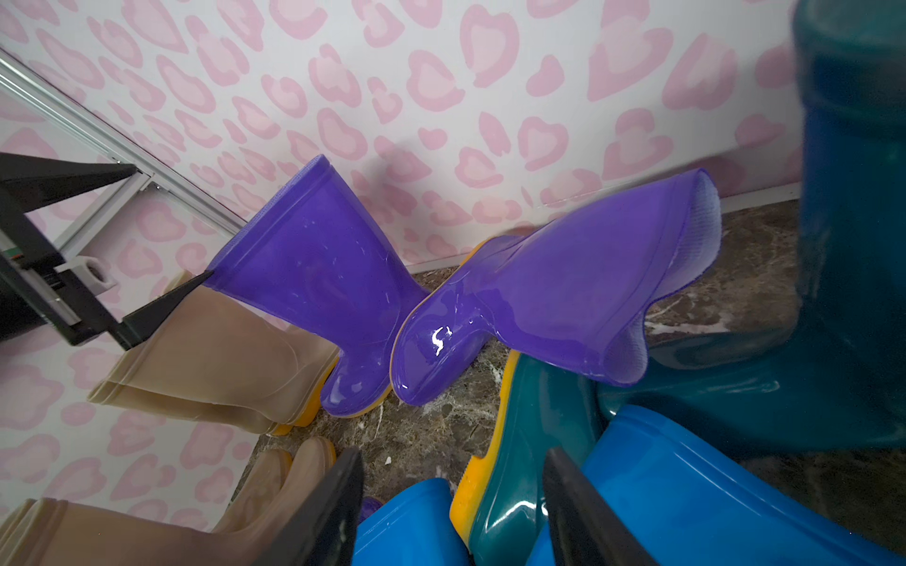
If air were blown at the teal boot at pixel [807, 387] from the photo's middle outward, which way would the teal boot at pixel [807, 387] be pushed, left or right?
Right
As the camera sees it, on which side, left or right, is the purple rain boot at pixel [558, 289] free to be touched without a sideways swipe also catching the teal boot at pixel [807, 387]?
Left
